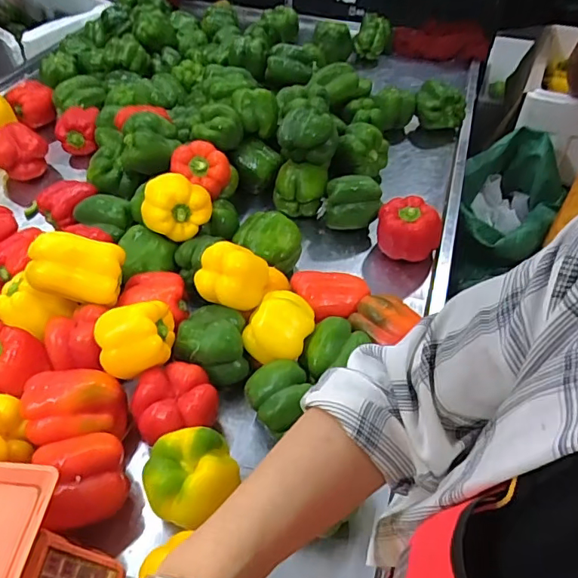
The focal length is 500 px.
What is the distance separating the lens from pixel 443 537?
9.64 inches

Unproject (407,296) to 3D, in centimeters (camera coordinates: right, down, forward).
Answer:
(18.5, 1.1, 78.6)

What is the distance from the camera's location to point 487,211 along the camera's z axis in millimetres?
1218

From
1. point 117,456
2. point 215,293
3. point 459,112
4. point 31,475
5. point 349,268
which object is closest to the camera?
point 31,475

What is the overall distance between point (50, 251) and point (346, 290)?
1.241ft

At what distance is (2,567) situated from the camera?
1.322 feet

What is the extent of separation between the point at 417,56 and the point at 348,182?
706 mm

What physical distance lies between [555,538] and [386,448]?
13.1 centimetres

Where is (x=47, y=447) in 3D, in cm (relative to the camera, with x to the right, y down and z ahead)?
(-25.0, 16.4, 52.1)

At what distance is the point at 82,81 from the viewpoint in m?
1.04

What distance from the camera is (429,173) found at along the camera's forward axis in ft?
3.23

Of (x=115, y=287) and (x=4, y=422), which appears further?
(x=115, y=287)

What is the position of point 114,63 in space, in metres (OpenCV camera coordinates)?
(-0.372, -0.482, 1.072)

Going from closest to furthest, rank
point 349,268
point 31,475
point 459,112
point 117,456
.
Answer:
1. point 31,475
2. point 117,456
3. point 349,268
4. point 459,112

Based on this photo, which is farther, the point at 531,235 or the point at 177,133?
the point at 531,235

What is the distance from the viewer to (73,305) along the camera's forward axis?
2.203 feet

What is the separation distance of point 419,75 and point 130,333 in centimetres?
113.2

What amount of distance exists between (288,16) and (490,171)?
65.5 centimetres

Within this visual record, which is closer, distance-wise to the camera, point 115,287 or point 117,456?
point 117,456

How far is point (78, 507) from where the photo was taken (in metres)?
0.49

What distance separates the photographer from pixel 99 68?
3.649 ft

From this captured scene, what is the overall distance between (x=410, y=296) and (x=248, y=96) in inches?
17.35

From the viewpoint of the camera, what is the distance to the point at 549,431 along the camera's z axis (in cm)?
22.0
